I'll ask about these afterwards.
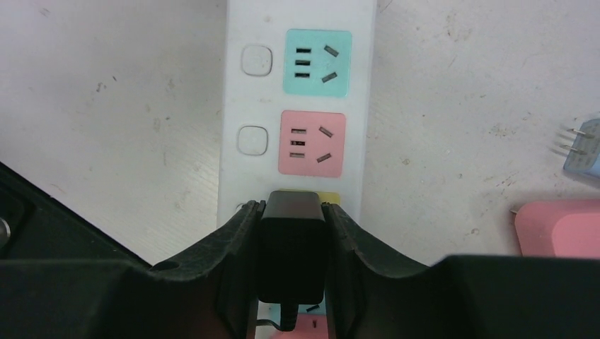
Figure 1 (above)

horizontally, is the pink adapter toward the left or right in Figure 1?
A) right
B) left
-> A) right
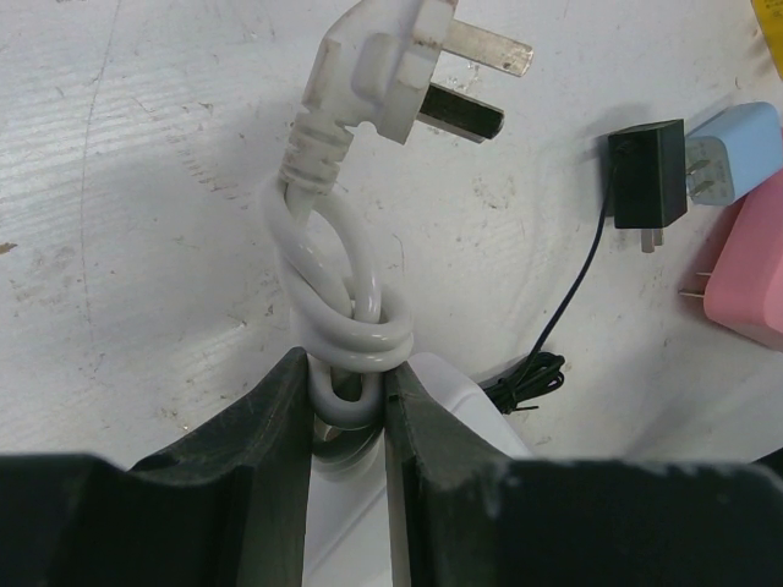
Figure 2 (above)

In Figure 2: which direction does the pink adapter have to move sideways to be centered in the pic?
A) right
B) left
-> B) left
